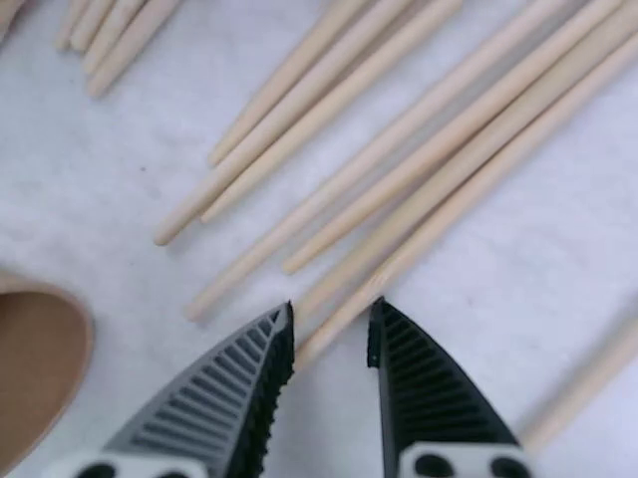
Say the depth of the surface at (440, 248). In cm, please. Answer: 13.4 cm
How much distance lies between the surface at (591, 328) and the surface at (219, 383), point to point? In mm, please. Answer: 101 mm
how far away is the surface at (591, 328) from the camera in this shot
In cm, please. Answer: 12.4 cm
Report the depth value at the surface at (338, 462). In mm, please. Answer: 153 mm
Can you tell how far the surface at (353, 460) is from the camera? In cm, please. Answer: 15.2 cm
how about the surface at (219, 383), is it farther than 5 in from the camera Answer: no
